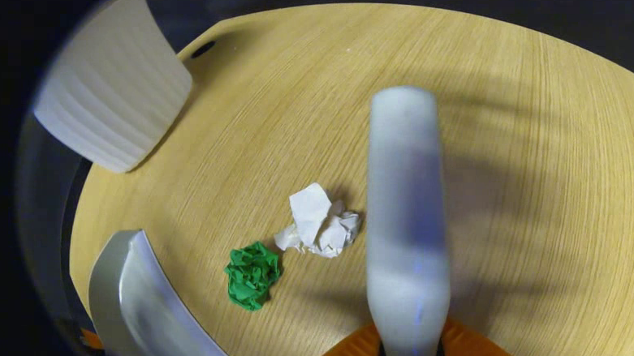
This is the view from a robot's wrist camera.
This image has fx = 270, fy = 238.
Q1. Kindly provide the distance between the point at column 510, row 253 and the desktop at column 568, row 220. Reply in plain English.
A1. Roughly 51 millimetres.

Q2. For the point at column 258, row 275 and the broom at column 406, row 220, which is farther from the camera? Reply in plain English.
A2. I'd go with the point at column 258, row 275.

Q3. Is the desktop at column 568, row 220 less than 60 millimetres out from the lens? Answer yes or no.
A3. No

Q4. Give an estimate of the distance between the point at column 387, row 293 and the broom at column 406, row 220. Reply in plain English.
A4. They're about 32 millimetres apart.

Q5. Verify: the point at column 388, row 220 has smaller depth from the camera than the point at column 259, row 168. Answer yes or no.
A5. Yes

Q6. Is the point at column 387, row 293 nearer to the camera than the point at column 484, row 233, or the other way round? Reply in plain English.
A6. The point at column 387, row 293 is nearer the lens.

